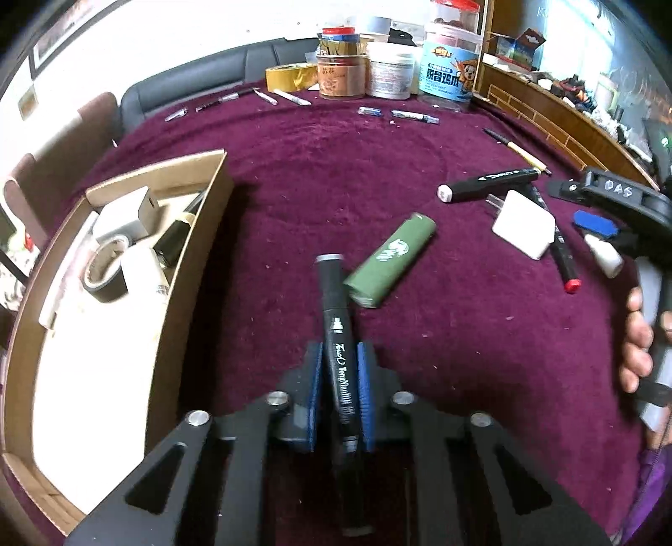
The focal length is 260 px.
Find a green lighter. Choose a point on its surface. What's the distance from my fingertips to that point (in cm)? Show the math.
Where the fingertips would meet: pixel (337, 351), depth ≈ 13.1 cm
Green lighter: pixel (390, 263), depth ≈ 14.6 cm
Ahead = object depth − fingertip depth = 14.6 − 13.1 = 1.5 cm
Right of the fingertips ≈ 3.0 cm
Down from the fingertips ≈ -4.6 cm
Total distance = √(ahead² + right² + down²) = √(1.5² + 3.0² + (-4.6)²) = 5.7 cm
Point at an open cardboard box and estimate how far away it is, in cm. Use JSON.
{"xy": [202, 234], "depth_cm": 14.1}
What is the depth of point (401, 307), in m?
0.141
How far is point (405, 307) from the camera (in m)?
0.141
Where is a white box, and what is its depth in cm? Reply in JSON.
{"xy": [126, 213], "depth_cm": 15.1}
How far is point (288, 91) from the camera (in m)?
0.381
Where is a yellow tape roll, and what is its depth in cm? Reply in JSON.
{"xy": [289, 77], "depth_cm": 36.2}
